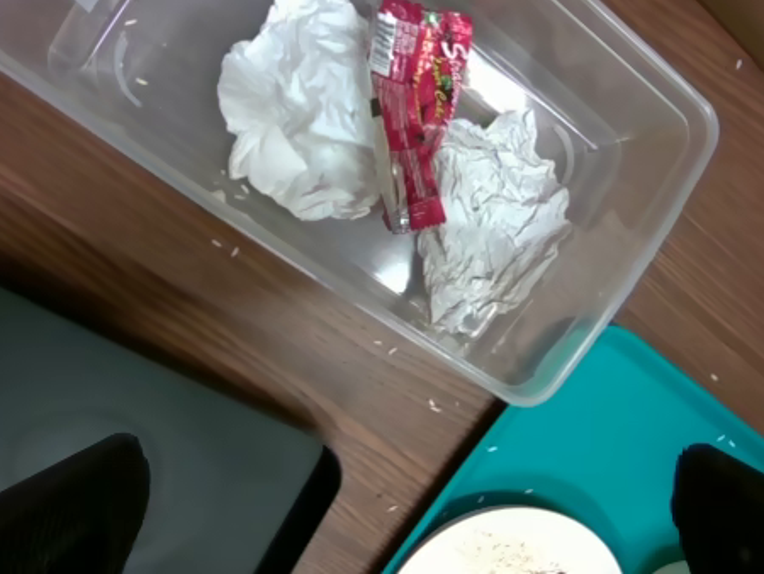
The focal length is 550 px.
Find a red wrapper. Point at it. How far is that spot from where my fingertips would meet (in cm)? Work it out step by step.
Where the fingertips would meet: pixel (407, 466), depth ≈ 9.5 cm
Red wrapper: pixel (415, 107), depth ≈ 32.6 cm
Forward = object depth - fingertip depth = 32.6 - 9.5 = 23.1 cm
Right of the fingertips ≈ 0.2 cm
Down from the fingertips ≈ -13.0 cm
Straight-line distance = √(forward² + right² + down²) = √(23.1² + 0.2² + (-13.0)²) = 26.5 cm
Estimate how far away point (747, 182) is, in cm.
41.3
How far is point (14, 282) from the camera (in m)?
0.322
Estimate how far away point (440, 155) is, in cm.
33.0
